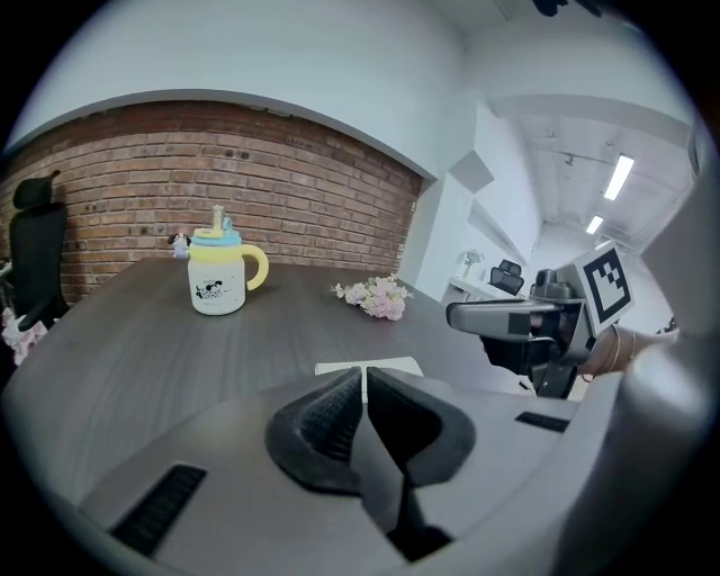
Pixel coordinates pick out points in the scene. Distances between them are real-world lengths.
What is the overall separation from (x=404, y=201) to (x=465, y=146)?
51.7 cm

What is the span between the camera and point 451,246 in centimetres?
115.9

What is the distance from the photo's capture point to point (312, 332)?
12.90 inches

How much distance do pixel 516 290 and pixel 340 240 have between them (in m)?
2.404

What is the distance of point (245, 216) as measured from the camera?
645 mm

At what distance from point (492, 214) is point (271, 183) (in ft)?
6.597

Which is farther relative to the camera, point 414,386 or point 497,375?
point 497,375

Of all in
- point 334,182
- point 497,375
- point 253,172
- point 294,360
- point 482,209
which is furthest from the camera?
point 482,209

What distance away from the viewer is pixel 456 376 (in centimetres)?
28.7

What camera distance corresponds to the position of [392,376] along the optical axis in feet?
0.310

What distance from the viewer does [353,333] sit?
36.0 cm

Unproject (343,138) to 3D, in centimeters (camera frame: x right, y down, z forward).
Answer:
(-8.7, -75.0, 69.8)

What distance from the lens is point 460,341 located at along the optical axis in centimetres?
42.0

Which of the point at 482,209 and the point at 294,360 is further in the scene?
the point at 482,209

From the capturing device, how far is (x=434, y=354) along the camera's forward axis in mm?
344

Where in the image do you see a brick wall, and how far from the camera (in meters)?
(281,190), 0.680 meters

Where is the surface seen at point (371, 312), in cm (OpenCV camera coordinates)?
(2.9, 6.8, 44.5)

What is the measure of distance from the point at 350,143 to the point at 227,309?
926mm
